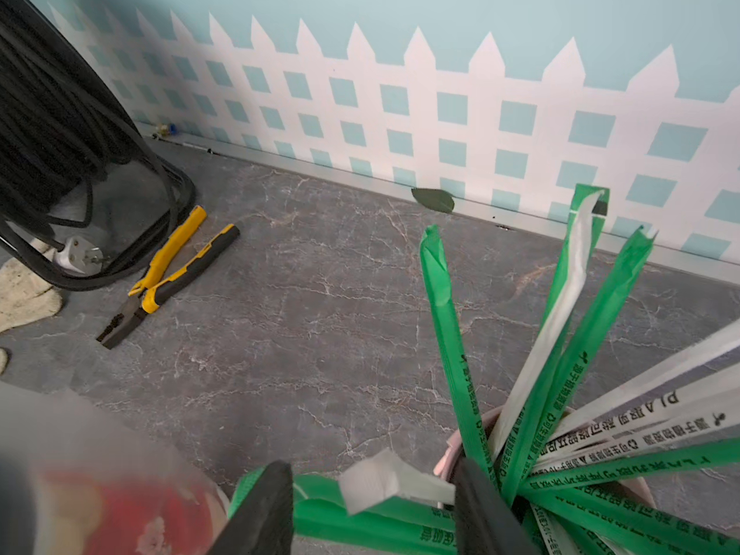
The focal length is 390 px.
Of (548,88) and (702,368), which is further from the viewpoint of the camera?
(548,88)

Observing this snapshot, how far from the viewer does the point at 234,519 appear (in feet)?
0.25

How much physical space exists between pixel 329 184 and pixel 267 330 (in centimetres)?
18.3

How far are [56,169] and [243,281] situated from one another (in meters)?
0.21

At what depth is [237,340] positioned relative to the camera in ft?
1.28

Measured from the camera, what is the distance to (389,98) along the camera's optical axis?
394mm

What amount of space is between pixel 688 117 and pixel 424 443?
11.88 inches

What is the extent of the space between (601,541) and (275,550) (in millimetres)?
170

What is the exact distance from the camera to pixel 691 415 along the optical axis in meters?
0.15

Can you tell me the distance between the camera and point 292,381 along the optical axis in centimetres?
35.6

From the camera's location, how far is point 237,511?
7.8 cm

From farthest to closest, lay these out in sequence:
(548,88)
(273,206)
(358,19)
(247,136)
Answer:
(247,136) → (273,206) → (358,19) → (548,88)

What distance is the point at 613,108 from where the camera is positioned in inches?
11.95

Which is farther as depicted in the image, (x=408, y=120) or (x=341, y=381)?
(x=408, y=120)

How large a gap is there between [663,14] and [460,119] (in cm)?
16.4

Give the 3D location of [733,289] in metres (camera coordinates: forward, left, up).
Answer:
(0.327, -0.306, -0.009)

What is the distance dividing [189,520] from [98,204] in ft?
1.48

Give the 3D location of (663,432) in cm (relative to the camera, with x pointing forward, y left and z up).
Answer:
(15.7, -11.8, -5.8)

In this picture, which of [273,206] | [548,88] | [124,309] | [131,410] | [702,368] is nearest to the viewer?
[702,368]

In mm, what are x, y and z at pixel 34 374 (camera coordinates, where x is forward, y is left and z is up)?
(416, 353, -95)

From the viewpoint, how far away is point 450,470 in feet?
0.67

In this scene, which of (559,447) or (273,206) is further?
(273,206)

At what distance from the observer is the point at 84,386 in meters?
0.40
